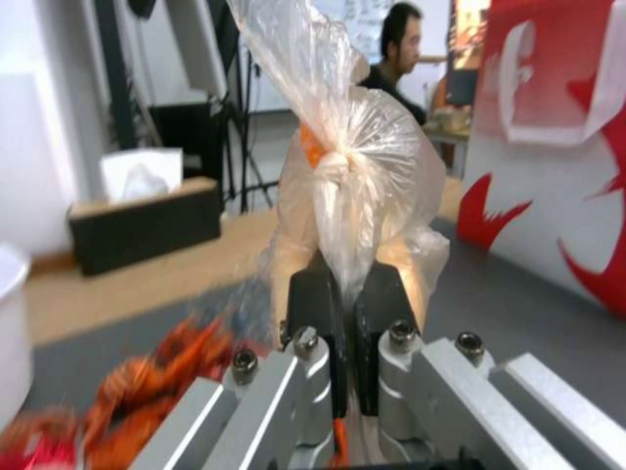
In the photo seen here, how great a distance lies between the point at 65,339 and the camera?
0.377 meters

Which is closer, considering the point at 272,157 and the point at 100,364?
the point at 100,364

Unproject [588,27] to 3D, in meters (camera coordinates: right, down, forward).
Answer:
(0.303, -0.172, 0.346)

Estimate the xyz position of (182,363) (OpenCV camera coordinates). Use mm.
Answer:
(-112, 82, 279)

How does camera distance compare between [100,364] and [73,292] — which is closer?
[100,364]

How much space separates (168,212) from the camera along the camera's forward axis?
0.532 m

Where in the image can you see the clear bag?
(355, 163)

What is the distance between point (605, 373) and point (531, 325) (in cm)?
7.1

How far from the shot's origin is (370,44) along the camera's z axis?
277.4 centimetres

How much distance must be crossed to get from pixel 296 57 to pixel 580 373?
34.9cm

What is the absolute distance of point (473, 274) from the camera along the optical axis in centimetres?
45.8

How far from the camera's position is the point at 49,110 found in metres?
0.485

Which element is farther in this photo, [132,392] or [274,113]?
[274,113]

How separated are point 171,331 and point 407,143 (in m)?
0.342

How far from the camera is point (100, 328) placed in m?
0.391

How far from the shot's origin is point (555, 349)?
329 mm

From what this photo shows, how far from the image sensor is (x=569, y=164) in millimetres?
388

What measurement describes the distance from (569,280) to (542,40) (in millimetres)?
230
